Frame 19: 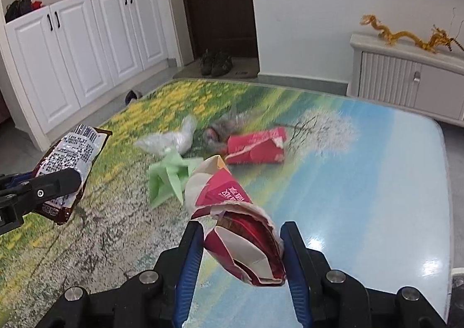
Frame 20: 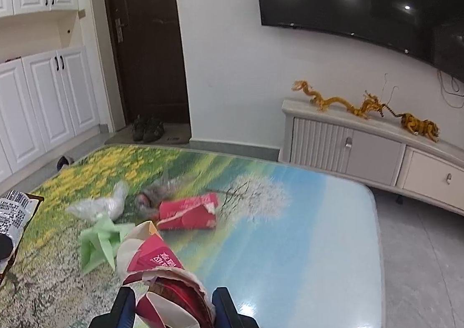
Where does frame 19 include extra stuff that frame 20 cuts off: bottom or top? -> Bottom.
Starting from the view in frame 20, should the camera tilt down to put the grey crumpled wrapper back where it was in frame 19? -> Yes.
